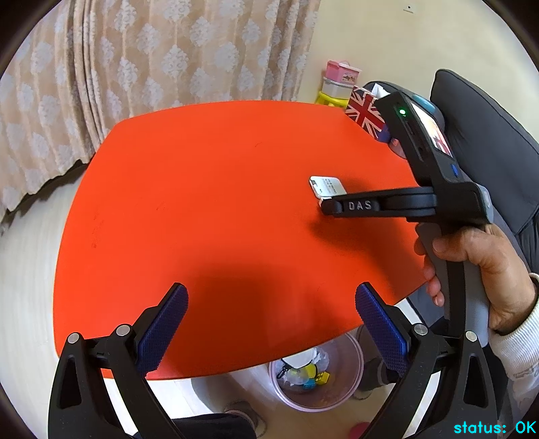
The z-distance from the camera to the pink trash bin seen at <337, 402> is 0.30 meters.
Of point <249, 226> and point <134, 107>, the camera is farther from point <134, 107>.
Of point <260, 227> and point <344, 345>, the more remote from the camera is point <344, 345>.
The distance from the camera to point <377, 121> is 0.41 meters.
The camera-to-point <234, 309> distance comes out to 0.16 meters.
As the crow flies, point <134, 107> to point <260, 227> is 1.05 meters.
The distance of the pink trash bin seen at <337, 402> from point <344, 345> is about 0.15 meters.
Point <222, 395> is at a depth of 0.40 meters.
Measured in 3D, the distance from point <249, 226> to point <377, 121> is 0.43 meters.
